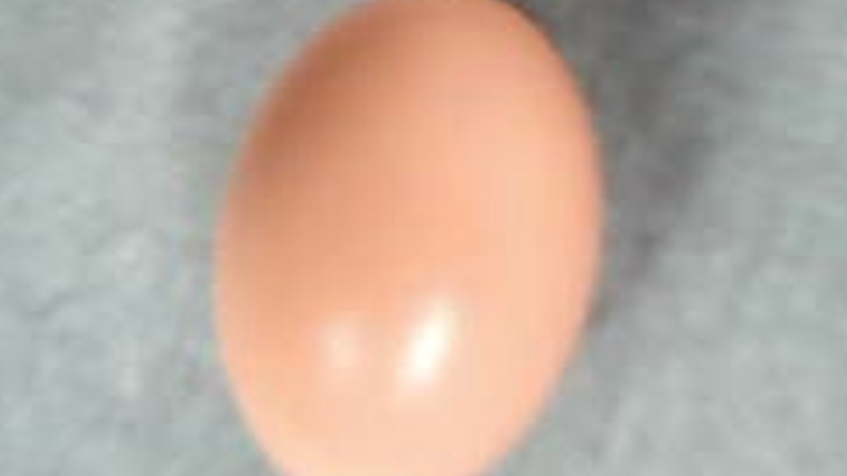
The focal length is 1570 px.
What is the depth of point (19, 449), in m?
0.208
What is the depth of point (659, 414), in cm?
19.6
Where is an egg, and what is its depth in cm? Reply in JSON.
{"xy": [414, 201], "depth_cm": 16.7}
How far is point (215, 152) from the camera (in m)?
0.206
